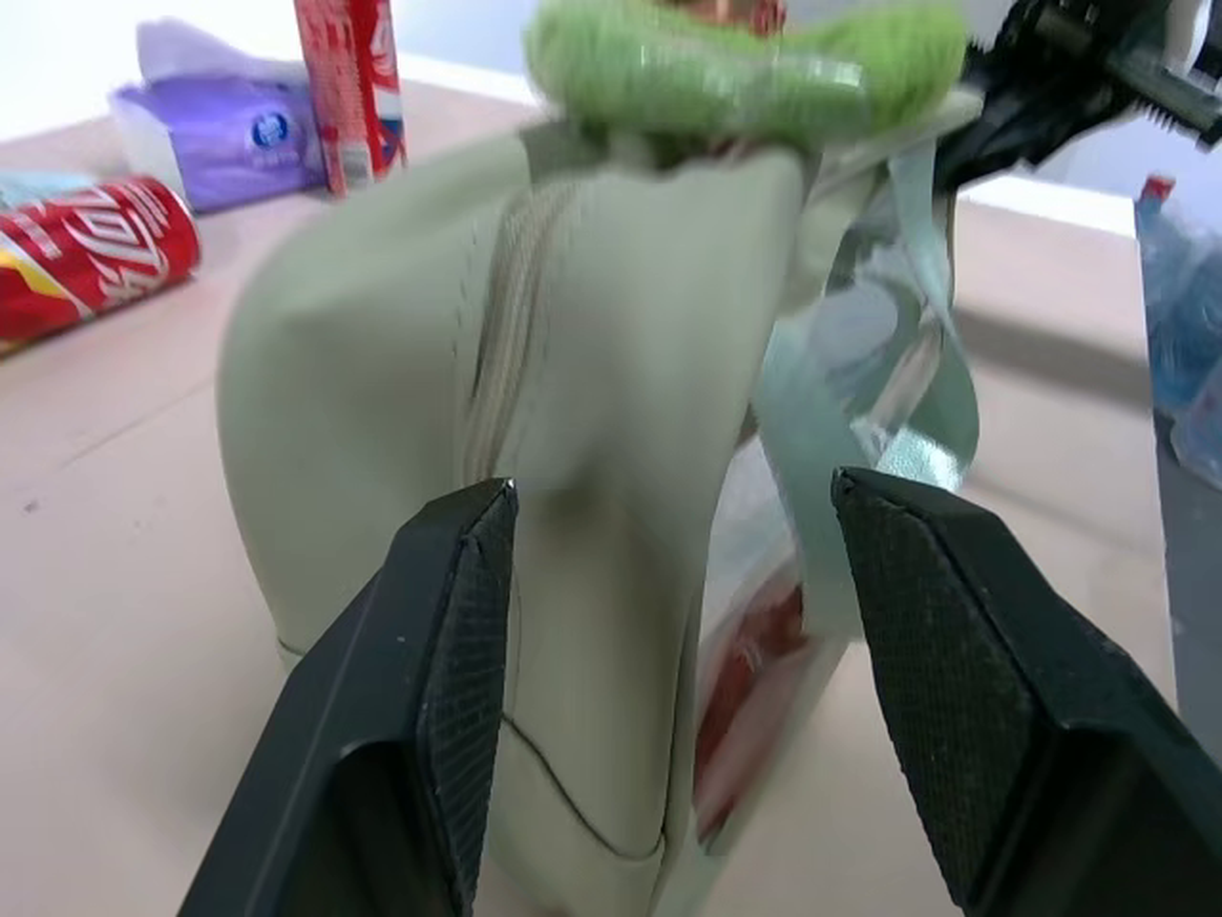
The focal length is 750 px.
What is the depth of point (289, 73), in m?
0.464
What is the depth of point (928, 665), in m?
0.075
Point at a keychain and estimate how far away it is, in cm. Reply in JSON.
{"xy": [743, 67], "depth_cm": 13.5}
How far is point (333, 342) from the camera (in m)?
0.116
